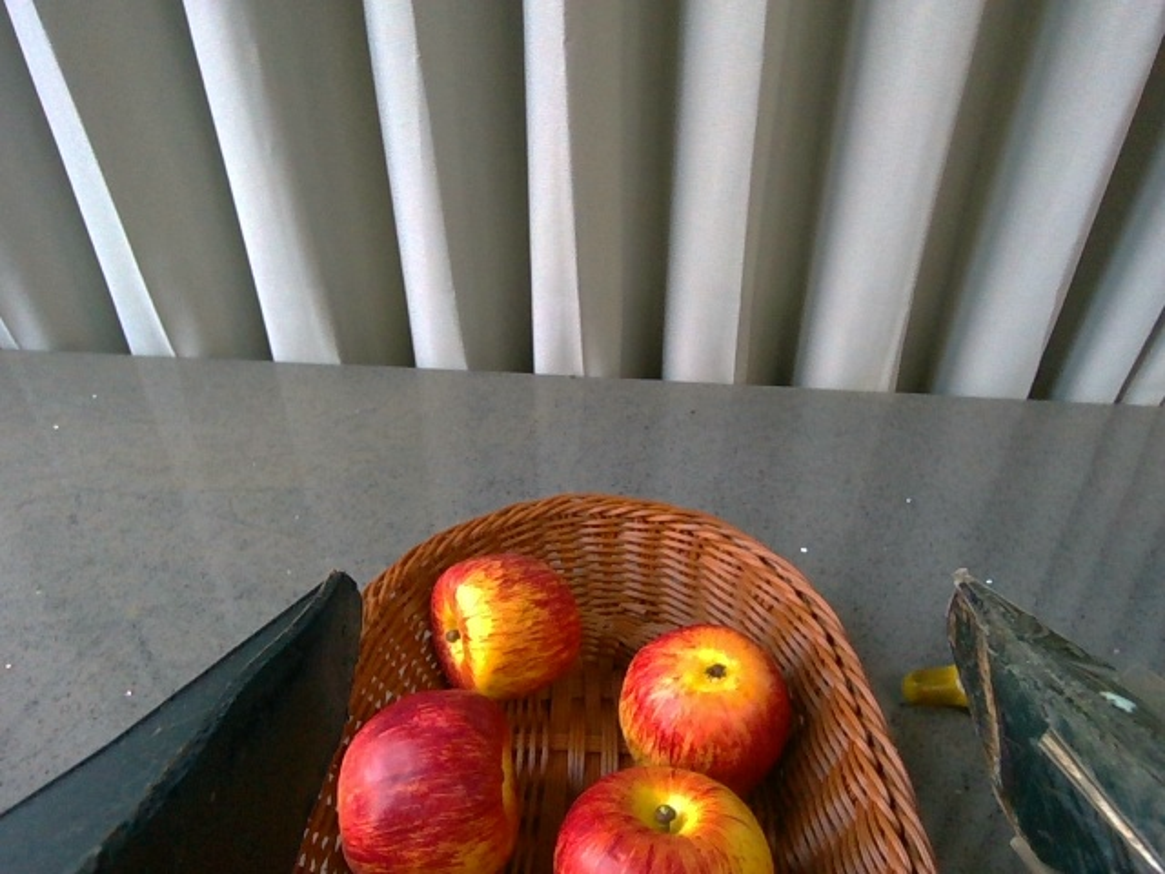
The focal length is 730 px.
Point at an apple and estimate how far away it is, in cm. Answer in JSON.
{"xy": [426, 800], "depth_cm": 23.5}
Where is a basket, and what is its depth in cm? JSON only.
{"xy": [648, 569], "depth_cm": 39.8}
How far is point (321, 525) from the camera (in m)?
0.504
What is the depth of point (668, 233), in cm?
63.8
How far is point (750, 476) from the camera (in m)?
0.551
